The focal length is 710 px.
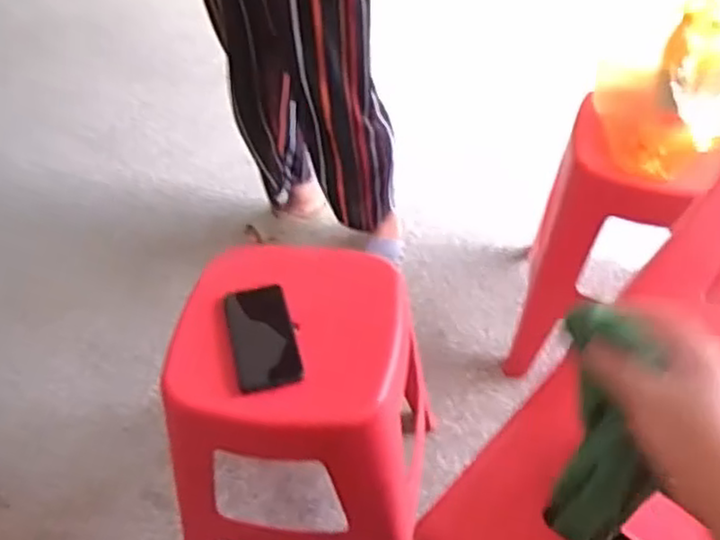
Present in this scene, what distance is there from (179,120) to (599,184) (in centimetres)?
134.0

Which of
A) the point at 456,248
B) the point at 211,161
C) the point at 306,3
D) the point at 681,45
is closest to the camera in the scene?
the point at 681,45

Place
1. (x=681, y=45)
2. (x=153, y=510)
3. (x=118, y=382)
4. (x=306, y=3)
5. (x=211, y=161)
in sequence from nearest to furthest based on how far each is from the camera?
(x=681, y=45)
(x=306, y=3)
(x=153, y=510)
(x=118, y=382)
(x=211, y=161)

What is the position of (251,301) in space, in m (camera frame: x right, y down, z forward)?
(-0.139, 0.041, 0.906)

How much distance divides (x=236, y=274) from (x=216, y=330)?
90 mm

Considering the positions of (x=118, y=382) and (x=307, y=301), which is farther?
(x=118, y=382)

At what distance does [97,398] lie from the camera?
137.6cm

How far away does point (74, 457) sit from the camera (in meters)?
1.291

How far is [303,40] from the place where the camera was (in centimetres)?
112.8

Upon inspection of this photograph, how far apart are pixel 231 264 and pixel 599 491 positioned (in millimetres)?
600

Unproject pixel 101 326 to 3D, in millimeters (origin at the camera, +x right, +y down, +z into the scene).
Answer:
(-637, 141, 1748)

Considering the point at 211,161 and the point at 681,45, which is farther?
the point at 211,161

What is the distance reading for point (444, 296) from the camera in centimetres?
153.3

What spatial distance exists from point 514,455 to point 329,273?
0.435 m

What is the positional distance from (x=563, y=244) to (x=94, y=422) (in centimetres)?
91.7

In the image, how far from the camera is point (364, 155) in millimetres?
1352

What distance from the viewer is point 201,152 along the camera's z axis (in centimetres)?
194.9

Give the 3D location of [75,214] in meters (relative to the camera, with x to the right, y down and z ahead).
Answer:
(-0.690, -0.134, 1.719)

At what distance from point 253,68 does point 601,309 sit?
898mm

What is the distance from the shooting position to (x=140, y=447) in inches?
51.67

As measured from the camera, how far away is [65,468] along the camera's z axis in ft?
4.186

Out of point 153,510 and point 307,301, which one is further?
point 153,510

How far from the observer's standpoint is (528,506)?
21.98 inches
